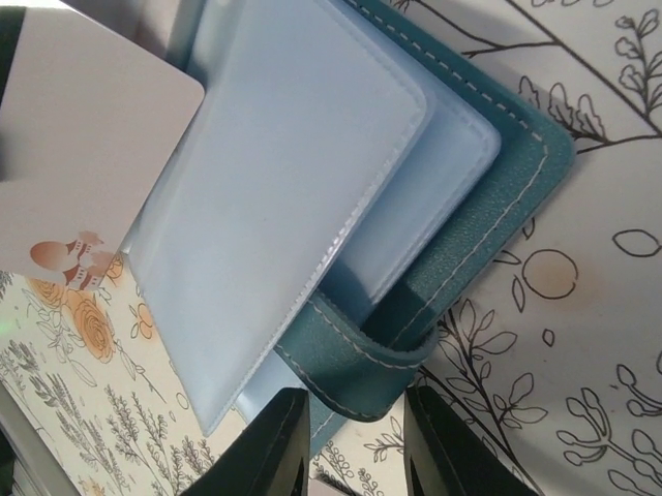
1. Compared with pixel x=180, y=432, is pixel x=257, y=468 closer to the camera? Answer yes or no.
Yes.
2. Compute the depth of pixel x=631, y=456 in camera coordinates. In centimetres, please.
7.3
3. How much distance separates the camera from pixel x=142, y=218? In centimetres, please.
12.8
4. Is it pixel x=384, y=145 or pixel x=89, y=473 that's farther from the camera?
pixel x=89, y=473
5. Depth of pixel x=583, y=386 from the viewer? In centimetres, please.
7.5
6. In the actual world, pixel x=384, y=145 is how far from pixel x=142, y=218? In centimetres, please.
8.7
